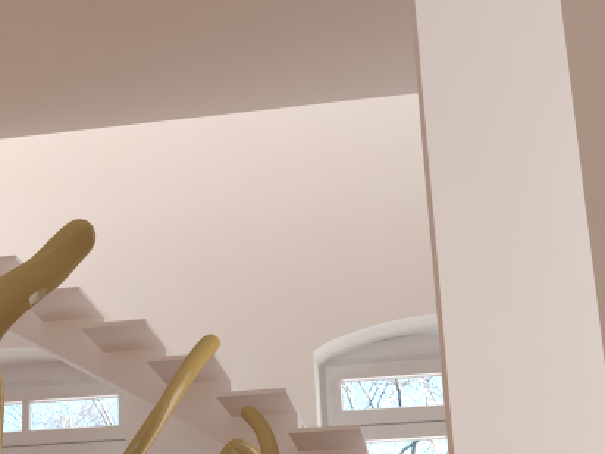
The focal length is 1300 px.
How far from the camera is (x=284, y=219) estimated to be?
694 centimetres

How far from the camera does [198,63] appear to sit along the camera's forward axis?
535 cm

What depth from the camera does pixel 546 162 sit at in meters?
2.70

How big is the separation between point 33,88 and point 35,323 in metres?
1.28

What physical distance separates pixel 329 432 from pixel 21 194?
260 centimetres

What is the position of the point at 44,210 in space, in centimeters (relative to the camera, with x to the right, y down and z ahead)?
(-142, -9, 709)

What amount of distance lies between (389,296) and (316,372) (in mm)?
547

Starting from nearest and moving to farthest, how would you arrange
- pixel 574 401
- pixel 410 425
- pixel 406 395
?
pixel 574 401 → pixel 410 425 → pixel 406 395

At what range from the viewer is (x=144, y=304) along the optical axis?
6855 millimetres

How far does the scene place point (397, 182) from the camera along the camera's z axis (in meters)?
6.94

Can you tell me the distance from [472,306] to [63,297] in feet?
11.5

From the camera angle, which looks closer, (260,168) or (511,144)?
(511,144)

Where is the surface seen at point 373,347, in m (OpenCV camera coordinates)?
(0.38, 0.64, 7.02)

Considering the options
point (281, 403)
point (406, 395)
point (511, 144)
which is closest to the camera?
point (511, 144)

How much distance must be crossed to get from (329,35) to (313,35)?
0.06 meters

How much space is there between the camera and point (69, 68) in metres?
5.30

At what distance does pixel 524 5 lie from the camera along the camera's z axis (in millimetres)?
2818

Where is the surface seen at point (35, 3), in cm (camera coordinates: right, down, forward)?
(-98, -83, 480)

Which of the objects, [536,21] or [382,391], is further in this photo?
[382,391]

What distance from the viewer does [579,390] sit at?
8.33ft

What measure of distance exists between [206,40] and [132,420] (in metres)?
2.34

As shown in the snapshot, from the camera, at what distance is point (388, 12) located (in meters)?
5.07

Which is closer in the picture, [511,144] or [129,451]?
[129,451]
